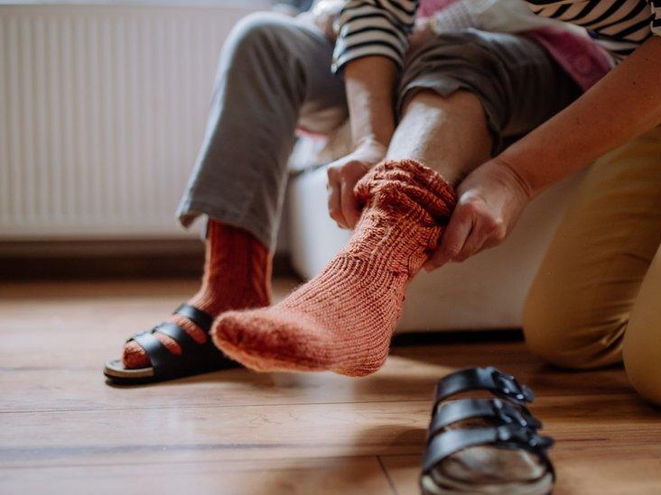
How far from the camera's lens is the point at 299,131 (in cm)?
113

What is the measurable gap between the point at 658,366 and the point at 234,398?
426 mm

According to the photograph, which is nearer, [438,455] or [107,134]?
[438,455]

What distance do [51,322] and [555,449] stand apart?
3.06 feet

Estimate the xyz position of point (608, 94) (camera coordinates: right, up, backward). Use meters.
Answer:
(0.25, 0.14, -0.62)

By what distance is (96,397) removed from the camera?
2.44ft

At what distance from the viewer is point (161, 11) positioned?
1.71m

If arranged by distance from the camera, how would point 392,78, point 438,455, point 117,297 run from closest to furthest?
point 438,455, point 392,78, point 117,297

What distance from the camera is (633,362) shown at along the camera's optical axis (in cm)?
70

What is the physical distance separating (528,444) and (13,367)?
2.21ft

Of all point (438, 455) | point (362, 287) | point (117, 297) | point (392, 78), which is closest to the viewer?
point (438, 455)

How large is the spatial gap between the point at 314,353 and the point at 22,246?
158 cm

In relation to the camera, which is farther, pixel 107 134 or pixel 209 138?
pixel 107 134

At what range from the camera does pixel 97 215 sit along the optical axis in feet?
5.77

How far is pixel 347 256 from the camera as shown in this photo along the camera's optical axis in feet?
1.97

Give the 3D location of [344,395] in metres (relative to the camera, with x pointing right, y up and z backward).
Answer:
(0.01, -0.16, -0.75)

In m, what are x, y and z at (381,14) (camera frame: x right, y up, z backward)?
(0.06, 0.28, -0.84)

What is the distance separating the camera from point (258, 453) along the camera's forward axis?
57 cm

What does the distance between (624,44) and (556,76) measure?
0.13 m

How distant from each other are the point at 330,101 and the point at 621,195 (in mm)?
415

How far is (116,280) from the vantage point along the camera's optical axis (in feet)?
5.85

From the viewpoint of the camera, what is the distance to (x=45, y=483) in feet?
1.69

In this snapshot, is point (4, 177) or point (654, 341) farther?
point (4, 177)
